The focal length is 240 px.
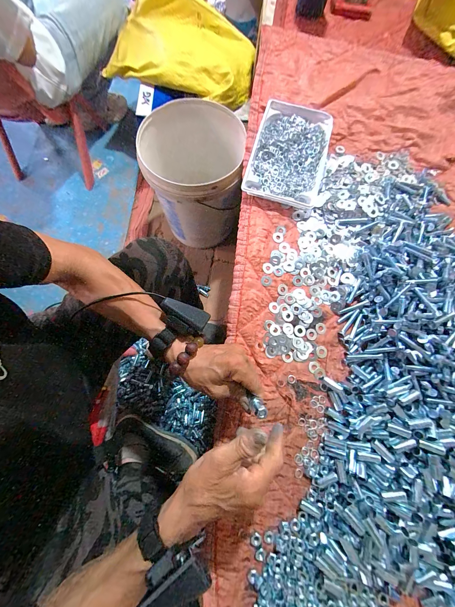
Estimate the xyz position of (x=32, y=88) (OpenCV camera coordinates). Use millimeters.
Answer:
(-526, -579, 641)

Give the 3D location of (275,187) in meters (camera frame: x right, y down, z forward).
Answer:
(0.099, -0.238, 0.489)

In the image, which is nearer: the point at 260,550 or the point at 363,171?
the point at 260,550

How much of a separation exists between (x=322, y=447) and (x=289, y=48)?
821mm

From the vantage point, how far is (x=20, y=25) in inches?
19.21

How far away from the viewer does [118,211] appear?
98.8 centimetres

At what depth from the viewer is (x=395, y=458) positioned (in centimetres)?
36.5

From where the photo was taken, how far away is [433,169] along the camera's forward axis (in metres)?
0.514

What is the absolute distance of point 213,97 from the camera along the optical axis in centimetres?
69.9

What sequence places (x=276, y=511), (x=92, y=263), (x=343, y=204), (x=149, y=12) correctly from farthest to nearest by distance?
(x=149, y=12), (x=343, y=204), (x=276, y=511), (x=92, y=263)

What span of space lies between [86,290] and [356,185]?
1.774 feet

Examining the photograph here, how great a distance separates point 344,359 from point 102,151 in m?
1.197

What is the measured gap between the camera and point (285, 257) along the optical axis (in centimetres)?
47.6

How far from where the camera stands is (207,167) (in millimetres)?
818

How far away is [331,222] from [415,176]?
216mm

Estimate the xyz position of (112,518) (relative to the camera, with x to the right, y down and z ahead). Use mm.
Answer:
(-189, 354, 393)

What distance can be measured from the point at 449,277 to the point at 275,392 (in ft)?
1.221

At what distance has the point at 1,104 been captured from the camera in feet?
2.233

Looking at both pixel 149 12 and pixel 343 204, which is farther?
pixel 149 12

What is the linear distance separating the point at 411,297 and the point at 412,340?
75 millimetres

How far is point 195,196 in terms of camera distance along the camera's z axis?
24.89 inches

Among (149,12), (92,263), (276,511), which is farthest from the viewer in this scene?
(149,12)

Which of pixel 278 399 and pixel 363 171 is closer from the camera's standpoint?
pixel 278 399
